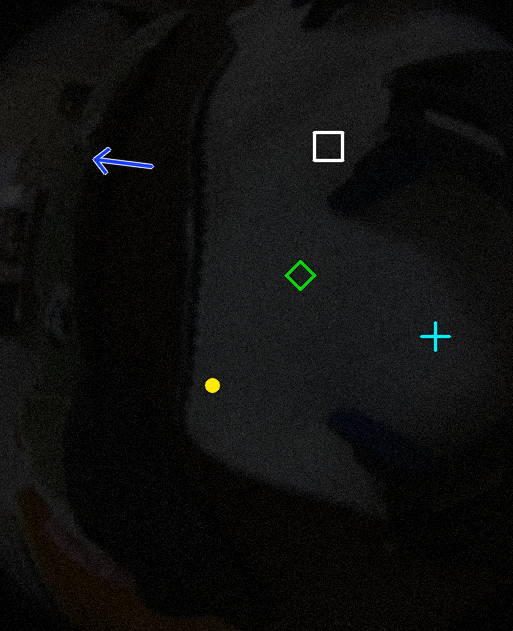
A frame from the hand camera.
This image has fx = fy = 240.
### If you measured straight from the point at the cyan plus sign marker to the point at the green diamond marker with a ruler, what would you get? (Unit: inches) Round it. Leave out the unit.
3

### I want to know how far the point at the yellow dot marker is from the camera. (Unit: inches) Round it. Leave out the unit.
5

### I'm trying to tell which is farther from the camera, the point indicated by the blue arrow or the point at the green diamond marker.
point indicated by the blue arrow

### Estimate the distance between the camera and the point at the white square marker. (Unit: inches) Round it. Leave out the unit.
4

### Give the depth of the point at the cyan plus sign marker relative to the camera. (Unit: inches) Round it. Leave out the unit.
3

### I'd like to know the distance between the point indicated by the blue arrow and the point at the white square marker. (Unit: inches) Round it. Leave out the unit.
19

